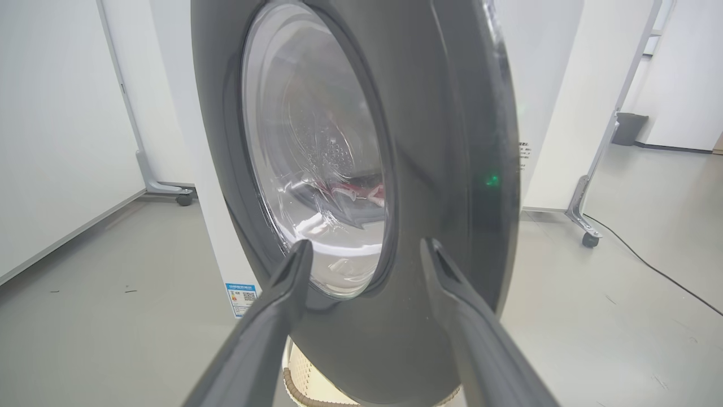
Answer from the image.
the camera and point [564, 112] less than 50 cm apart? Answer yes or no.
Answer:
No
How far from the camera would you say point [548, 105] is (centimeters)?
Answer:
35.9 cm
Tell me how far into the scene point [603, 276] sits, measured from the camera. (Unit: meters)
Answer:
0.825 m
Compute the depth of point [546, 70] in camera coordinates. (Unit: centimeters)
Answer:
33.9 cm
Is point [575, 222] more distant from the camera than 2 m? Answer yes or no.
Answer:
No
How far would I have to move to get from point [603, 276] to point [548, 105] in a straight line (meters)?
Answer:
0.760 m
